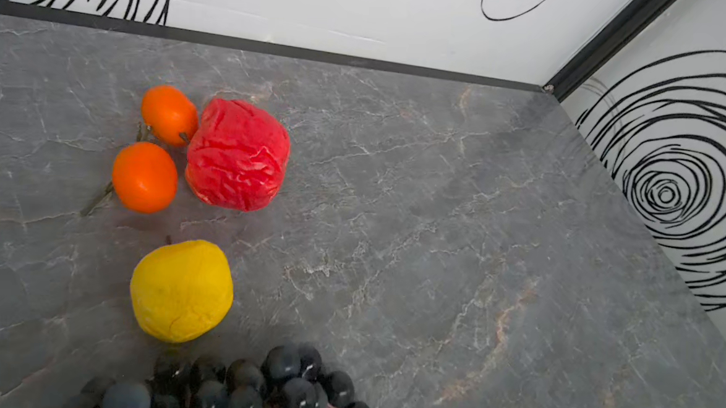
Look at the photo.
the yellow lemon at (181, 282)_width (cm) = 5.2
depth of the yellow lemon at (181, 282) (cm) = 21.7
